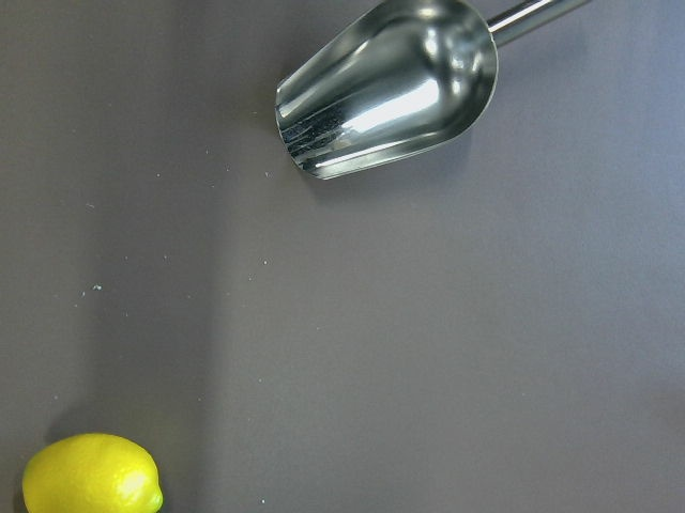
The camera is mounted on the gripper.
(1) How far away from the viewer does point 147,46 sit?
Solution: 33.7 centimeters.
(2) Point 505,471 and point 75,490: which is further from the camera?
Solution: Point 505,471 is farther.
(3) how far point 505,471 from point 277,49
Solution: 35.5 centimeters
